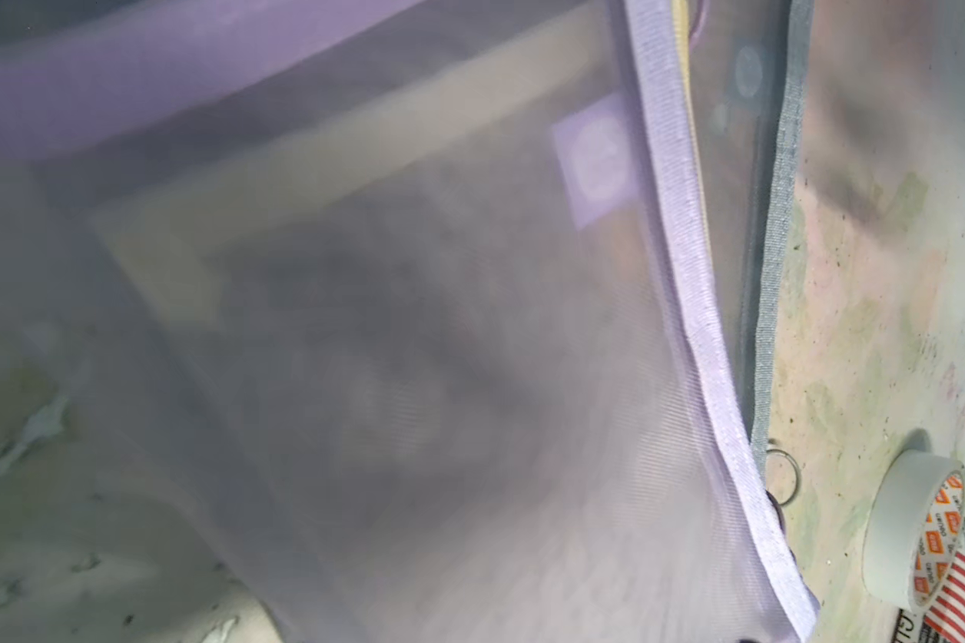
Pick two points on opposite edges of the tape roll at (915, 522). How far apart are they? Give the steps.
Actual span ≈ 8.7 cm
Edge pixels: (891, 603), (934, 456)
Span in the image = √((934 - 891)² + (603 - 456)²) = 153 px
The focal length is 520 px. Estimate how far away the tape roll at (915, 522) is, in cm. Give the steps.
Distance = focal length × actual span / span in the image = 520 × 8.7 / 153 = 29.6 cm
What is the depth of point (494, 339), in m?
0.121
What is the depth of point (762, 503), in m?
0.190
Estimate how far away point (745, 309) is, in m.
0.197
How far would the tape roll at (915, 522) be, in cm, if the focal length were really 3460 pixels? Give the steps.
Distance = focal length × actual span / span in the image = 3460 × 8.7 / 153 = 196.7 cm
